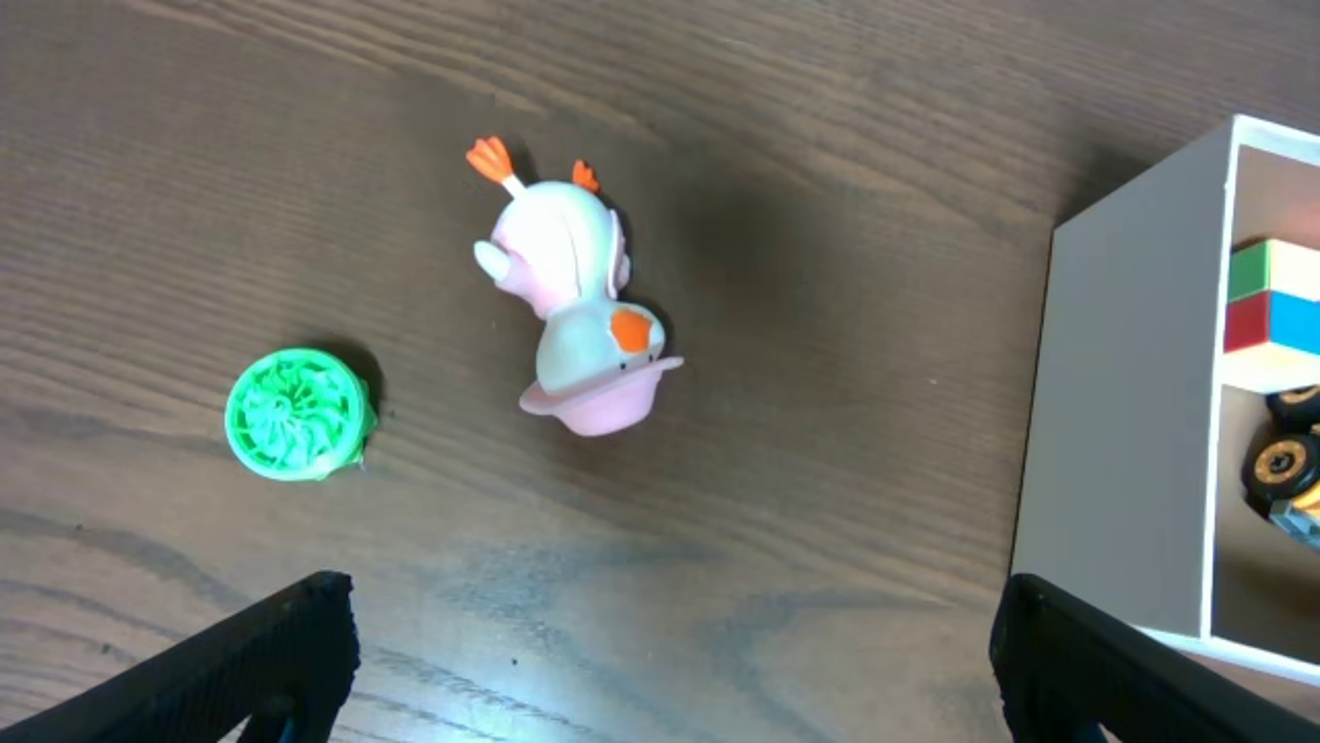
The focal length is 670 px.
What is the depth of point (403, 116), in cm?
31.8
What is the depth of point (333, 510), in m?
0.277
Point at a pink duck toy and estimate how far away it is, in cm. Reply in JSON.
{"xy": [551, 259], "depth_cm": 26.0}
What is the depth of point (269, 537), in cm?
27.3
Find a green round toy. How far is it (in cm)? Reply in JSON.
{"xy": [300, 415], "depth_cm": 25.7}
